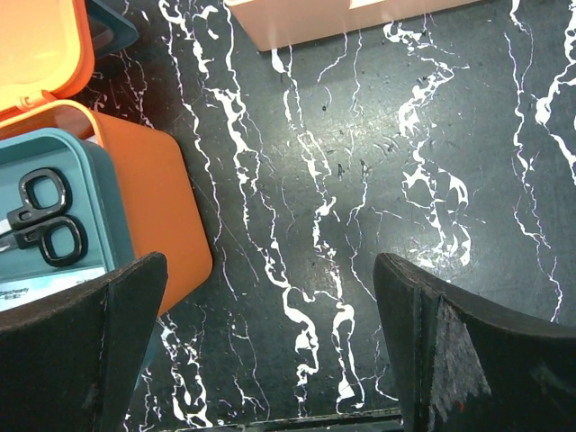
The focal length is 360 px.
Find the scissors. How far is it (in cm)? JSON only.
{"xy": [29, 227], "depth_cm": 22.5}
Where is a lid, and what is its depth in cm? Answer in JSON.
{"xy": [47, 53], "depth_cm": 25.1}
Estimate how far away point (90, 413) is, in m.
0.089
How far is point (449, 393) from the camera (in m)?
0.085
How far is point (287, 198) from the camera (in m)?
0.326
